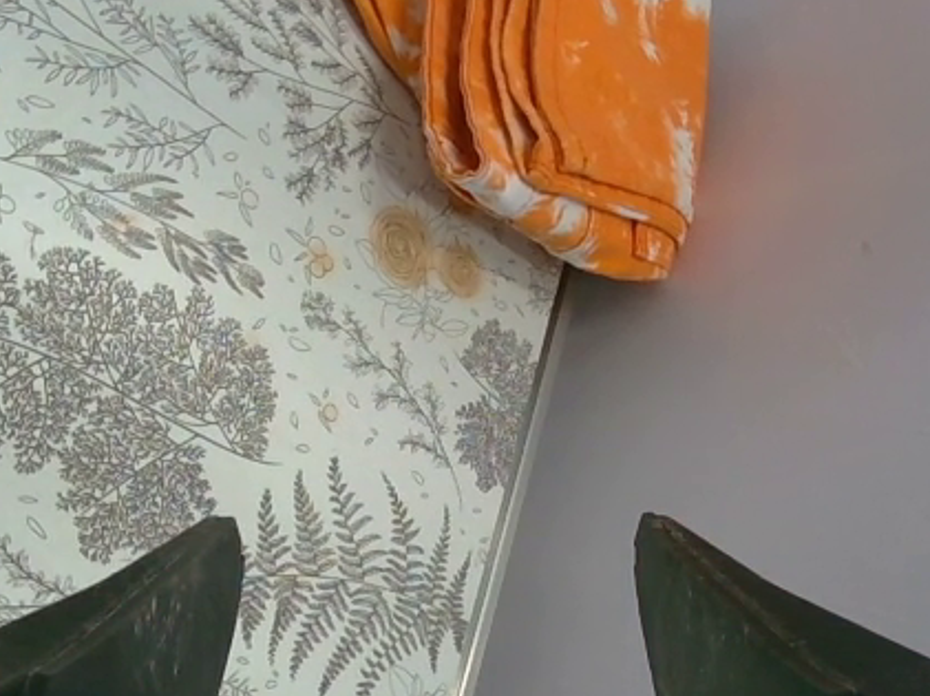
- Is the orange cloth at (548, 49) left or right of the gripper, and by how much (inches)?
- 1.9 inches to the right
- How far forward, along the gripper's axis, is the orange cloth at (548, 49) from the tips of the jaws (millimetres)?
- 311 millimetres
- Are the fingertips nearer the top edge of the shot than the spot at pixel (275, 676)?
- yes
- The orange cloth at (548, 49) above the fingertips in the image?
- yes
